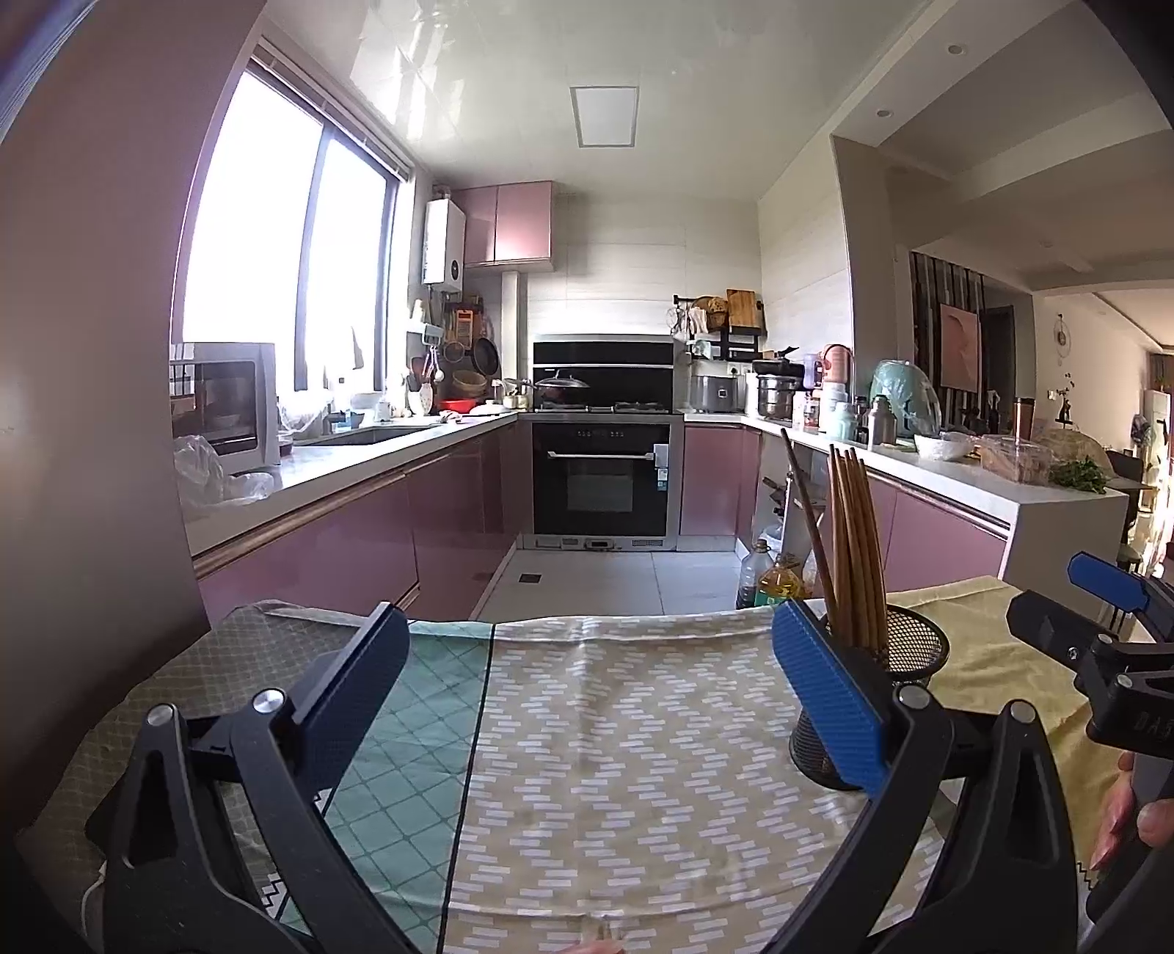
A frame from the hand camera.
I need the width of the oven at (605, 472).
81.5 centimeters.
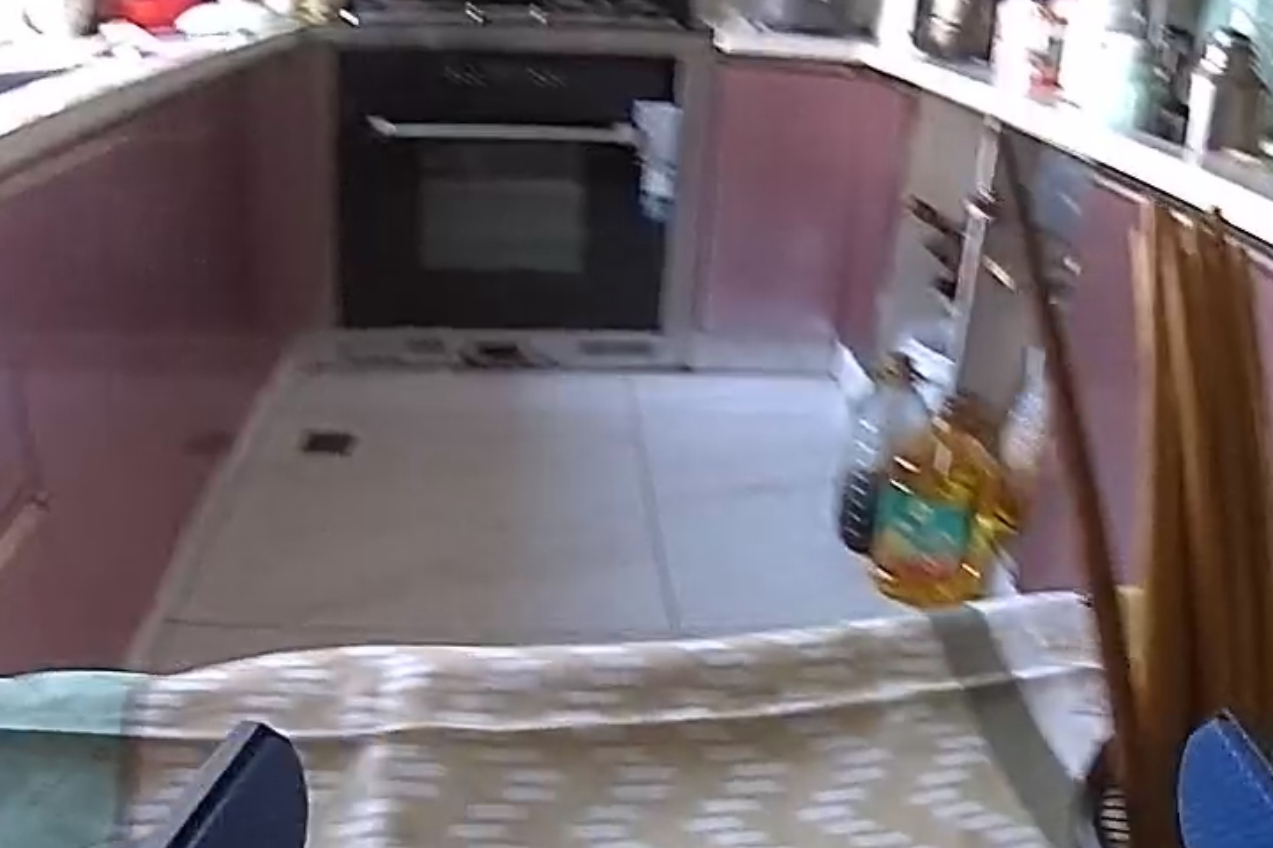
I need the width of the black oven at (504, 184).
72.9 centimeters.
